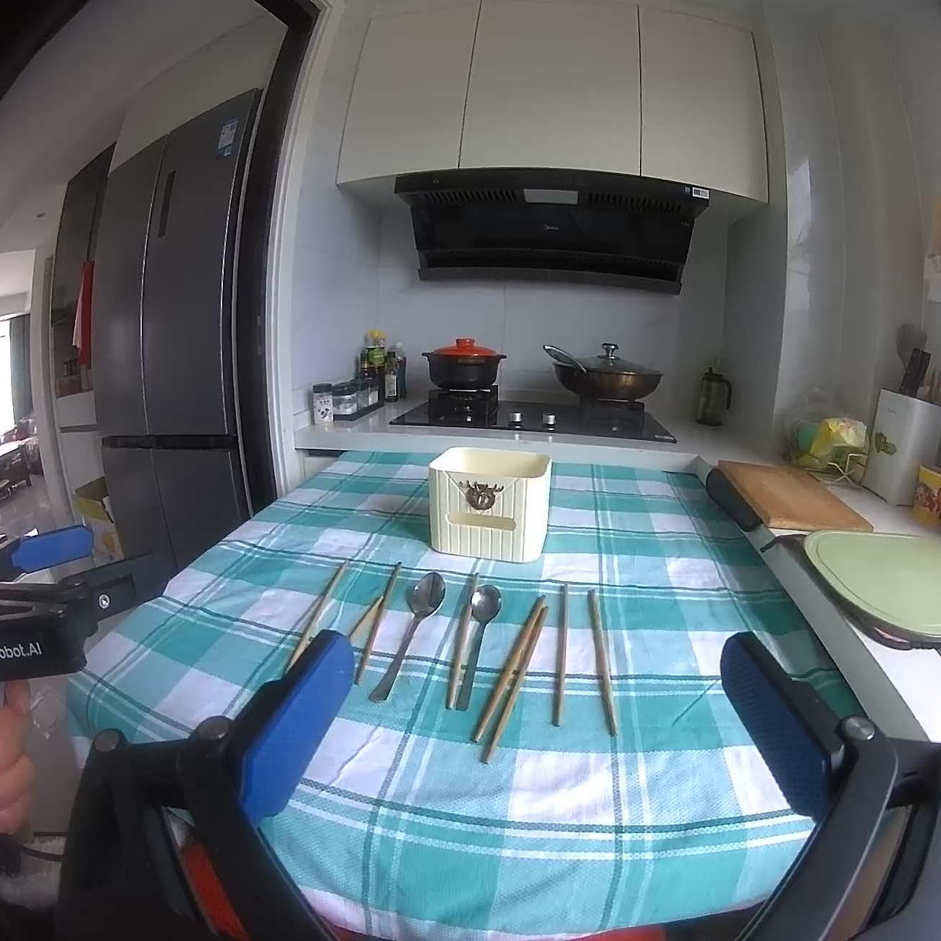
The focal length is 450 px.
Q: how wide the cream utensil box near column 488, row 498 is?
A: 6.4 inches
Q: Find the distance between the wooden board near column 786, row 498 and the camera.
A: 27.3 inches
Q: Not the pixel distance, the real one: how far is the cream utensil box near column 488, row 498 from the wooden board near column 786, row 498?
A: 20.2 inches
